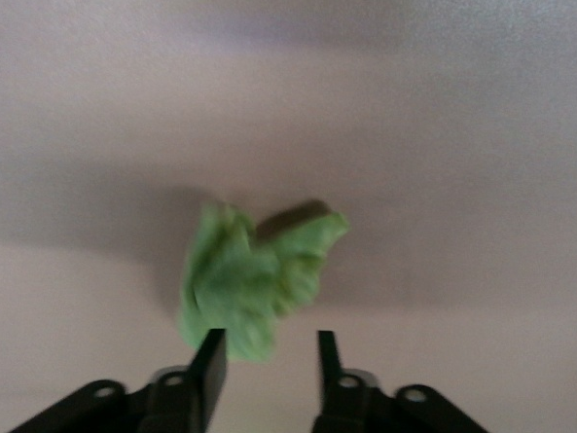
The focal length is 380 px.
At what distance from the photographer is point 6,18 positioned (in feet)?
0.49

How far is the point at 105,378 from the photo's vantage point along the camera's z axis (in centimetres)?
27.9

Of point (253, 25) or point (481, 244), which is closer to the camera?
point (253, 25)

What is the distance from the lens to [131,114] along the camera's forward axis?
6.81 inches

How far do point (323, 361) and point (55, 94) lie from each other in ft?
0.52

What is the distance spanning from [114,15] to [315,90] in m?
0.09

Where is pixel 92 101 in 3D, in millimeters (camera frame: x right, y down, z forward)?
(-87, -51, 169)

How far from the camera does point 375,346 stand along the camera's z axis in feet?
0.92

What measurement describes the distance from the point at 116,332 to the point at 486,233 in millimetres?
247

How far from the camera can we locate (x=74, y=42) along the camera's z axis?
155 mm

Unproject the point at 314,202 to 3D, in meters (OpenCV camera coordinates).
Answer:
(0.014, -0.007, 0.206)

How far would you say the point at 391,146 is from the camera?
0.19 meters

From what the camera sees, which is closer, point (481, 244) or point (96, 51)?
point (96, 51)

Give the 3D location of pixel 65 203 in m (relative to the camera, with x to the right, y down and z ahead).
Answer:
(-0.115, -0.007, 0.196)

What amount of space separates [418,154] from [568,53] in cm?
7.9

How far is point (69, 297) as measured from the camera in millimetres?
232

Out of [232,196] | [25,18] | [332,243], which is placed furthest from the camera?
[332,243]

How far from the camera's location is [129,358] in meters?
0.27

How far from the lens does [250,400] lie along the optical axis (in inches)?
12.18

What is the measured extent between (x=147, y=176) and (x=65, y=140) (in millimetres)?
39

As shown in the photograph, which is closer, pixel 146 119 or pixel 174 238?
pixel 146 119

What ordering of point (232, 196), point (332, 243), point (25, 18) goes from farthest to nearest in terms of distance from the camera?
point (332, 243) → point (232, 196) → point (25, 18)

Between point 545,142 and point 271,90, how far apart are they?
0.15m
